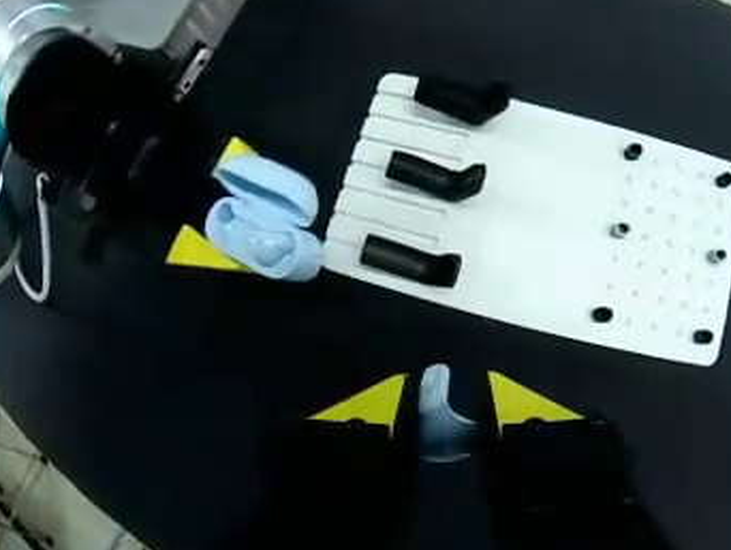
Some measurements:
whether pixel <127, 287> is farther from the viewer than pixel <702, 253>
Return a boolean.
true
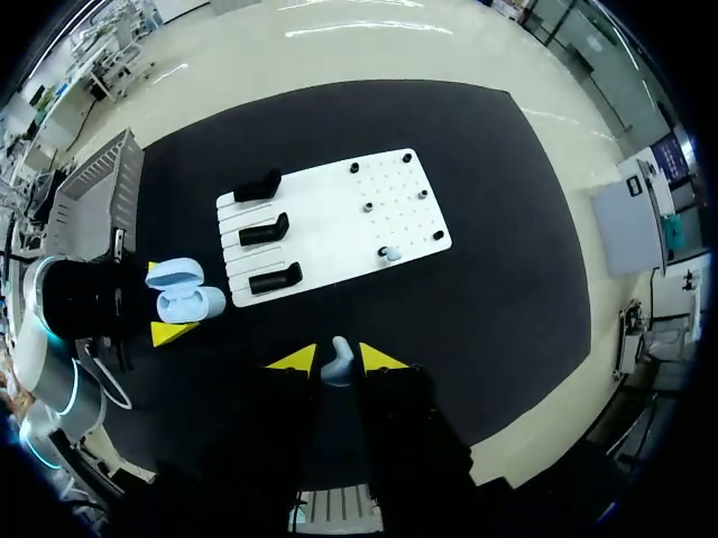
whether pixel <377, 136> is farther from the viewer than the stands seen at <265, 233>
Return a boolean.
true
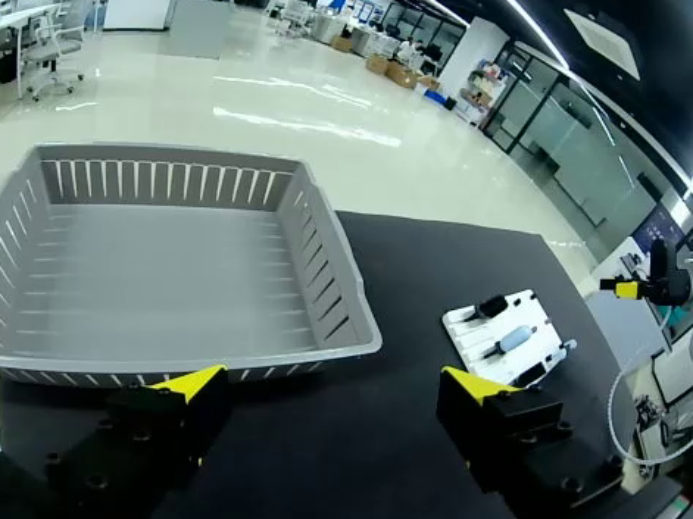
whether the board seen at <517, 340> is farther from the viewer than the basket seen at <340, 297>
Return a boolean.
true
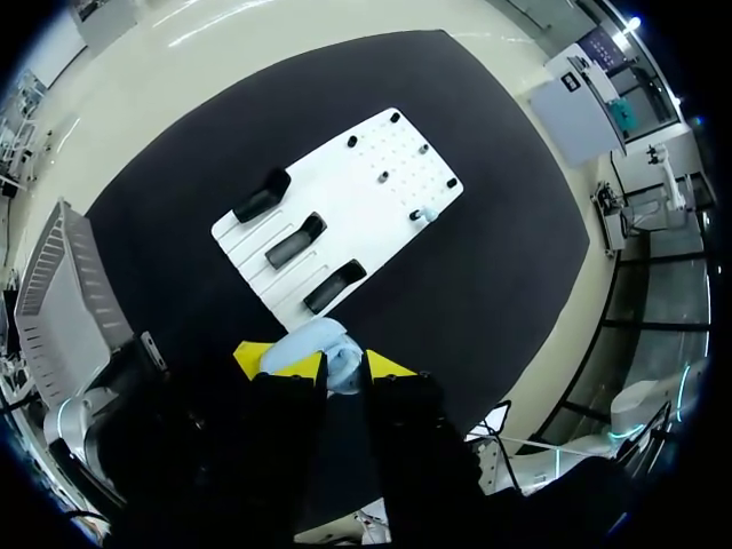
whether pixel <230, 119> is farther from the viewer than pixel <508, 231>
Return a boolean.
false
